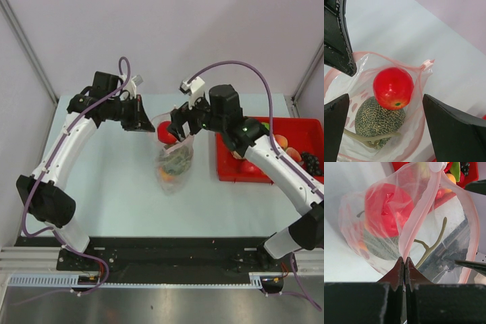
1. Sideways distance, fingertips to the netted green melon @ (378, 119)? Tell me briefly.
1.2 centimeters left to line up with the netted green melon @ (378, 119).
2. What advance is still needed to bring the fingertips level with the netted green melon @ (378, 119)? Tell me briefly.
1.5 centimeters along the approach axis.
